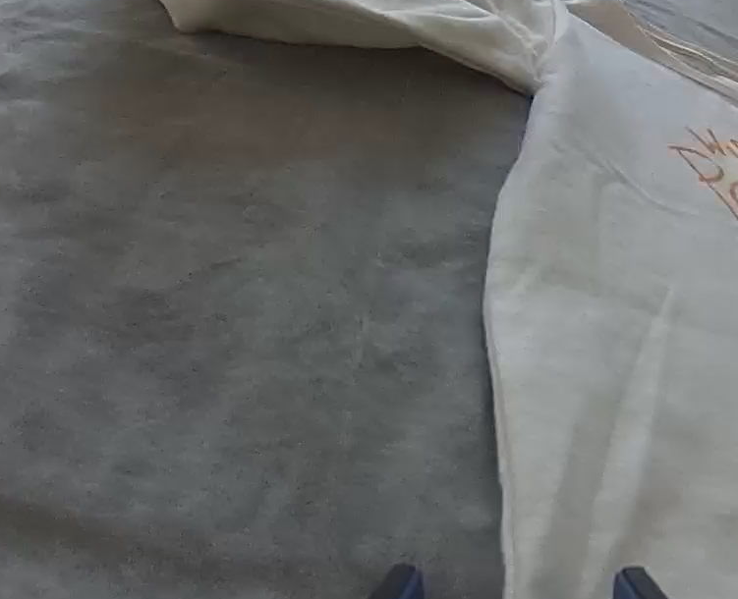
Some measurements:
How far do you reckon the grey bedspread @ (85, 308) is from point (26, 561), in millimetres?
As the crow flies, the grey bedspread @ (85, 308) to point (26, 561) is 76 millimetres.

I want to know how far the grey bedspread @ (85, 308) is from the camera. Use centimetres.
From where the picture was taken, the grey bedspread @ (85, 308) is about 19.8 centimetres away.

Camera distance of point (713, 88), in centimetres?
From the lens, point (713, 88) is about 43.5 centimetres away.

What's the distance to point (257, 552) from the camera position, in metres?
The distance between the lens and point (257, 552) is 0.160 metres.

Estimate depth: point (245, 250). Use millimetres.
The camera sees point (245, 250) at a depth of 228 millimetres.

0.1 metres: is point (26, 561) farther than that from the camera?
yes

